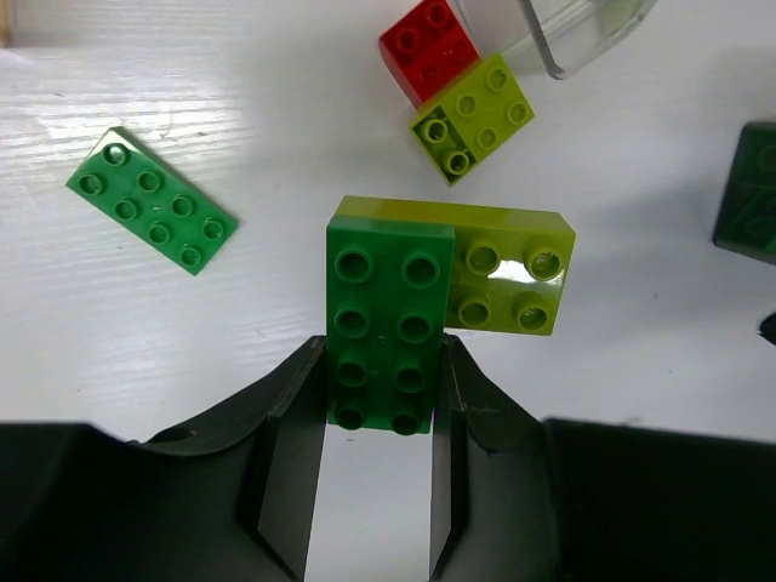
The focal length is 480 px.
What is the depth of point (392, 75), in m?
0.22
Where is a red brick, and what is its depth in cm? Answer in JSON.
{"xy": [428, 45], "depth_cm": 19.9}
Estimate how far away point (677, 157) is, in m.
0.27
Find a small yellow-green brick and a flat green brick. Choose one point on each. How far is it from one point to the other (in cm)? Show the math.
Small yellow-green brick: pixel (473, 118), depth ≈ 19.4 cm
Flat green brick: pixel (152, 200), depth ≈ 20.3 cm
Gap in the image plane ≈ 14.0 cm
Depth gap = 20.3 − 19.4 = 0.9 cm
Total distance = √(gap in the image plane² + depth gap²) = √(14.0² + 0.9²) = 14.0 cm
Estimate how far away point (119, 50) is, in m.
0.19
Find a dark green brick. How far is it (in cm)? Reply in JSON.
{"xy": [378, 321], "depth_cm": 12.5}
